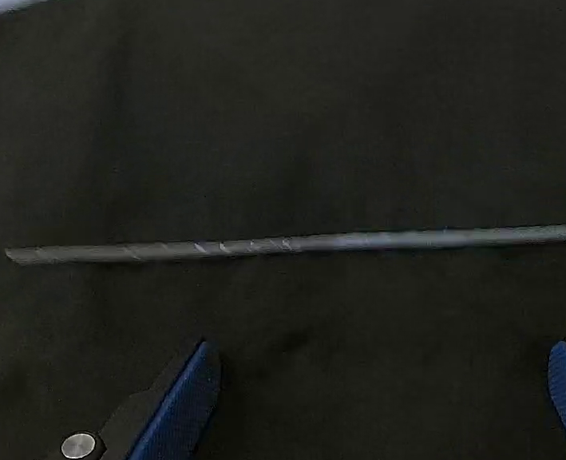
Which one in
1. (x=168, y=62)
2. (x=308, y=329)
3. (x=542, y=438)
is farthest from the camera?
(x=168, y=62)

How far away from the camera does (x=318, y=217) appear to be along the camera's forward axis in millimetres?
140

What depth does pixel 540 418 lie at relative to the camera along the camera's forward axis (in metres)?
0.10

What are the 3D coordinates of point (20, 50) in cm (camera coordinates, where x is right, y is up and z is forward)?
(-13.6, 8.5, 21.0)

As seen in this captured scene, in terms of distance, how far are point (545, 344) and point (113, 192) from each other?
141 millimetres

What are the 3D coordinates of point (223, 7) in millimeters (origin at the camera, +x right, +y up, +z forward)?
(-27, 88, 182)

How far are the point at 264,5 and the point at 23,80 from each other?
11.7cm

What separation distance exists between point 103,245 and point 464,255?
0.367 ft

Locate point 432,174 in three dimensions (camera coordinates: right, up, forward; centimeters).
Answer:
(4.3, 1.6, 13.7)

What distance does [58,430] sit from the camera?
0.13 meters

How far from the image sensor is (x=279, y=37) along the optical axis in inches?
6.62

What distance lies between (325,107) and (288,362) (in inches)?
3.08

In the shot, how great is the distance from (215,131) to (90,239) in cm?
5.5

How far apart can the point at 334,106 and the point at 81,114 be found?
9.8 cm

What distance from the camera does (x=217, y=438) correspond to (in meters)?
0.12

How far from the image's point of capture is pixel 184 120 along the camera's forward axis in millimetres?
164

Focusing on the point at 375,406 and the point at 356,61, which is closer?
the point at 375,406

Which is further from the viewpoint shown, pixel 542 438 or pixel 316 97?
pixel 316 97

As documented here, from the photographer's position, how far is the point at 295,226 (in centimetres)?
14.1

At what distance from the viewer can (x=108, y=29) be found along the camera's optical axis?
192mm

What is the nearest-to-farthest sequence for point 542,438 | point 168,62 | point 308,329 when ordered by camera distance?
point 542,438, point 308,329, point 168,62

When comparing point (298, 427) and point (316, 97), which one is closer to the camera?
point (298, 427)

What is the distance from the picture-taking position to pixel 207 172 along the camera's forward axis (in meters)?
0.15
